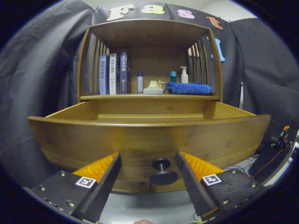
(1) Tell me the distance from the viewpoint to the countertop seen at (x=149, y=96). Use inches.
Solution: 13.9 inches
(2) Of the wooden cabinet seen at (x=149, y=31) and the teal-capped bottle seen at (x=173, y=76), which lies nearer to the camera?
Solution: the wooden cabinet
(3) Can you estimate how far the wooden cabinet seen at (x=149, y=31) is from the teal-capped bottle seen at (x=173, y=76) in inches?
Solution: 12.7 inches
(4) What distance is the point at (x=180, y=90) from the camera at in inches?
Solution: 16.1 inches
(5) Depth estimate for the point at (x=61, y=85), please. Use inches.
Solution: 23.8 inches
(6) How far off is the dark cap seen at (x=140, y=74) from whoever took this picture in inches?
Solution: 23.4 inches
